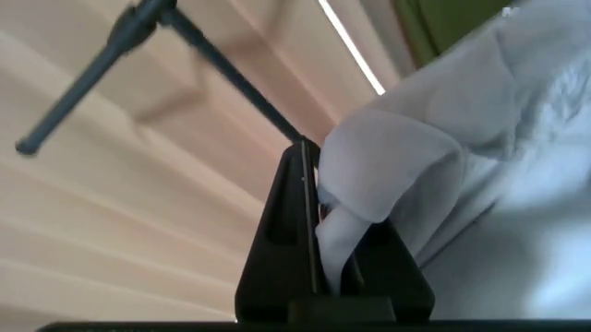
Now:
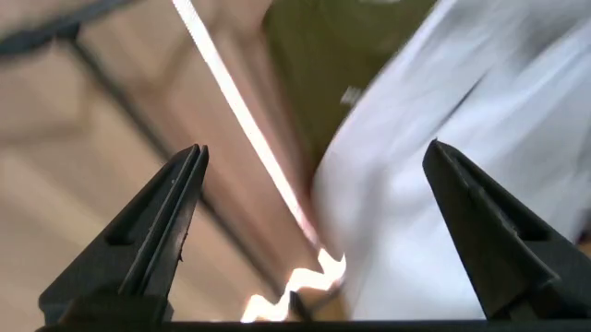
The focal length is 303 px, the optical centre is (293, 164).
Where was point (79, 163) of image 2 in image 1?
[206, 133]
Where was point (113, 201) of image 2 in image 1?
[239, 165]
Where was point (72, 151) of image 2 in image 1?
[199, 123]
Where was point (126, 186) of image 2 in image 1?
[248, 151]
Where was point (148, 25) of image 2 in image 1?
out of view
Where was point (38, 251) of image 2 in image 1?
[188, 208]
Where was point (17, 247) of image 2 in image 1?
[173, 205]
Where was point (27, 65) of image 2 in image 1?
[150, 47]
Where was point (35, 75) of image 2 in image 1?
[158, 56]
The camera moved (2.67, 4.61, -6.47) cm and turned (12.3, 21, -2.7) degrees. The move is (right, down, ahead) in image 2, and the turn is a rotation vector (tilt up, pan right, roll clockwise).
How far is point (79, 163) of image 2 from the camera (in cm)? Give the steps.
Same point in image 1: (206, 133)
Lens distortion: small
With the camera's turn undone = (206, 133) rotated by (-12.3, -21, 2.7) degrees = (65, 191)
Shift in y = 191 - 163 = 28 px
Pixels from centre = 191 - 164 = 27 px
Depth = (focal length × move down - pixels from centre × move ahead) / shift = (303 × 4.61 - 27 × (-6.47)) / 28 = (1396.83 - (-174.69)) / 28 = 1571.52 / 28 = 56.1 cm
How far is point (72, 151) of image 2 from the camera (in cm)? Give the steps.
Same point in image 1: (199, 123)
Lens distortion: small
With the camera's turn undone = (199, 123) rotated by (-12.3, -21, 2.7) degrees = (57, 179)
Shift in y = 179 - 151 = 28 px
Pixels from centre = 179 - 164 = 15 px
Depth = (focal length × move down - pixels from centre × move ahead) / shift = (303 × 4.61 - 15 × (-6.47)) / 28 = (1396.83 - (-97.05)) / 28 = 1493.88 / 28 = 53.4 cm
